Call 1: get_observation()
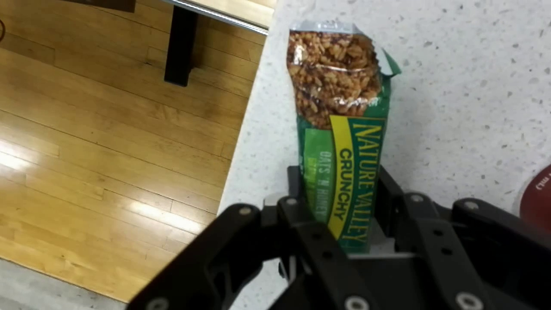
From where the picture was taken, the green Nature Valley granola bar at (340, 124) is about 5.2 in away.
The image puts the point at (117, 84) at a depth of 42.8 in.
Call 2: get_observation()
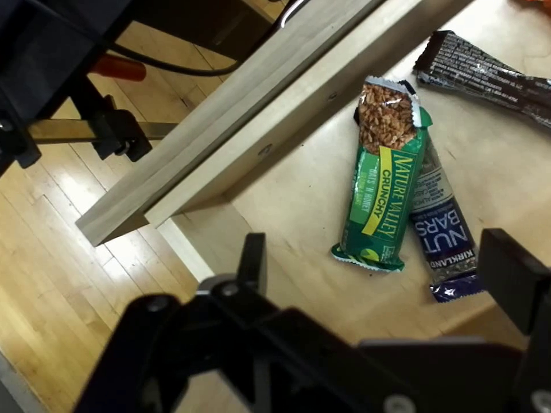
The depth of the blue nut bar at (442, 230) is 11.5 in.
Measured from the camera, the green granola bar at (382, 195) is 11.2 in away.
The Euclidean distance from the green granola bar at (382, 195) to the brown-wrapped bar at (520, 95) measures 4.1 in.
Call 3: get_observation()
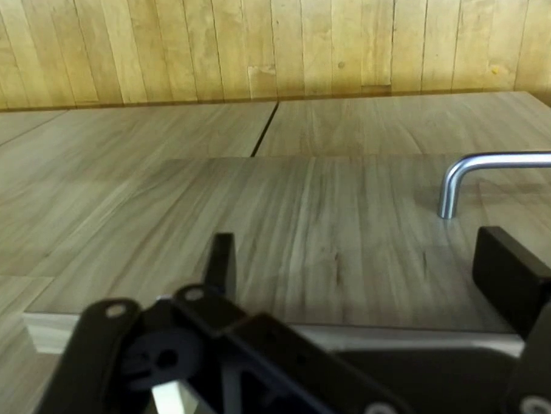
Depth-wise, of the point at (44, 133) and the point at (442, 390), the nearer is the point at (442, 390).
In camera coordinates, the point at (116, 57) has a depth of 36.8 in.
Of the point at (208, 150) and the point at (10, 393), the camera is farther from the point at (208, 150).
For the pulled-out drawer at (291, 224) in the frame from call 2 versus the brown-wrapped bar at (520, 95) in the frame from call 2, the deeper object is the pulled-out drawer.
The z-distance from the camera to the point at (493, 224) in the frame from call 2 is 11.8 in.
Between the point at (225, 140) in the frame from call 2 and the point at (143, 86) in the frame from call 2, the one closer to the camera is the point at (225, 140) in the frame from call 2.
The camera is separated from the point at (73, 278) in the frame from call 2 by 51.5 in.
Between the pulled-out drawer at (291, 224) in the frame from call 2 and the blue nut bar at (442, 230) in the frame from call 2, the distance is 4.6 in.
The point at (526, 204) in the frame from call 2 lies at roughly 11.5 in from the camera.
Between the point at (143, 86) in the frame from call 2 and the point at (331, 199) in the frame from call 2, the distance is 36.9 in.
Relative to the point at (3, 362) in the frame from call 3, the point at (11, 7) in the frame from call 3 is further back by 25.2 in.
